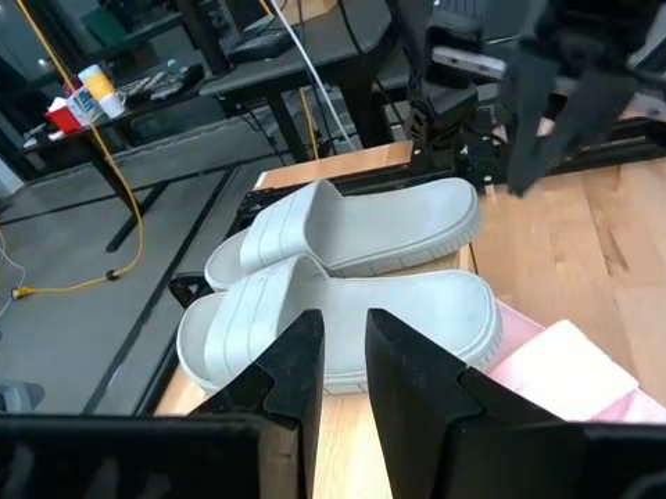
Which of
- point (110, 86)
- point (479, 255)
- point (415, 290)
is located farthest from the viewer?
point (110, 86)

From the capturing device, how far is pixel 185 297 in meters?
0.71

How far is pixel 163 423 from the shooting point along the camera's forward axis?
34mm

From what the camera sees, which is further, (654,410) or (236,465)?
(654,410)

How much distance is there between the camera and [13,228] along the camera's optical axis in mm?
3851

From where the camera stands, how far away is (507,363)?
0.38m

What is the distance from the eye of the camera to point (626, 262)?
487 mm

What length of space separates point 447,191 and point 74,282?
287.1 centimetres

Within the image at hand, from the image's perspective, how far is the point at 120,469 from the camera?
3.5 cm

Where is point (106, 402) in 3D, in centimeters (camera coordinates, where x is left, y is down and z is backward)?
(94.6, 63.9, -179.7)

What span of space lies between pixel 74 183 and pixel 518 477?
15.937 feet

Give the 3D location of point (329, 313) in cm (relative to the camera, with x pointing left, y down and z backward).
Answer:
(0.3, 4.9, -34.2)

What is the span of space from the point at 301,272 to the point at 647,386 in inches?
12.17

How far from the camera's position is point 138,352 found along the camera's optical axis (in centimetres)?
196.8

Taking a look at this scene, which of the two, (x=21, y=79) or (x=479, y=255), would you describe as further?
(x=21, y=79)

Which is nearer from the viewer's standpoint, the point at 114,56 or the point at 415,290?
the point at 415,290

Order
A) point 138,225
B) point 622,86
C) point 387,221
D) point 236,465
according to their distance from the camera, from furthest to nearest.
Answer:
point 138,225 → point 387,221 → point 622,86 → point 236,465

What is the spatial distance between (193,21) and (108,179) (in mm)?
2239

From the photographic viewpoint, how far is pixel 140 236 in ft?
9.27

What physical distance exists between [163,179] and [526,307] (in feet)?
10.97

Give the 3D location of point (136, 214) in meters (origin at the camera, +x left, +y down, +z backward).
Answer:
(1.346, -0.242, -2.991)

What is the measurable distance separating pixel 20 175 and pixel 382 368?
17.670 feet

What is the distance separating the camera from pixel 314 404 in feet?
0.20
